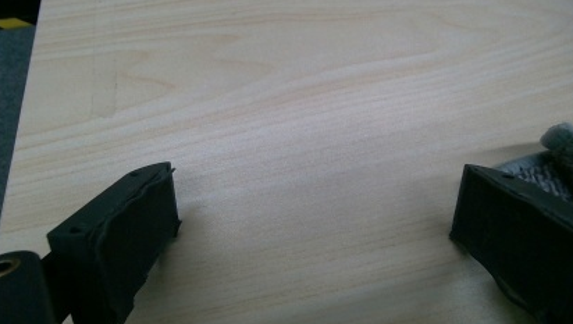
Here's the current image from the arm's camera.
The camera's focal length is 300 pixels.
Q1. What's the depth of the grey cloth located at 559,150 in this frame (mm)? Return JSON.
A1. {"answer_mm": 105}

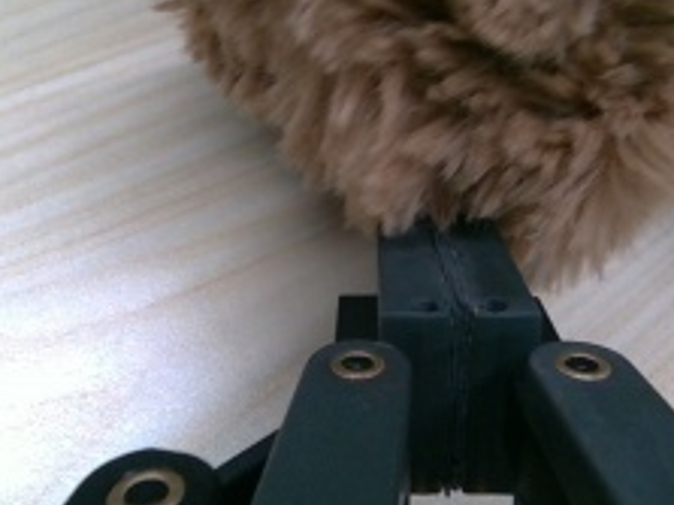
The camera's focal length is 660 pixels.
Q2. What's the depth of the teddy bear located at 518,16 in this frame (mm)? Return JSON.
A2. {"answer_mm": 78}

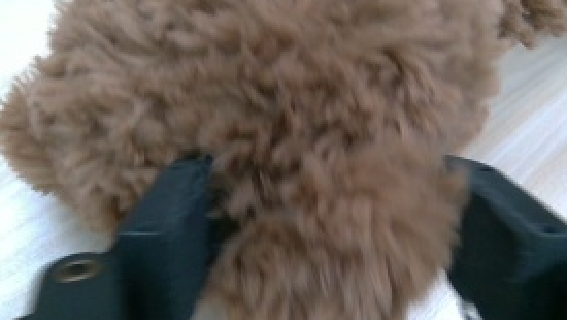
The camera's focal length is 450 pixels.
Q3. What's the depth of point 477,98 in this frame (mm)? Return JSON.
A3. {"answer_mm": 99}

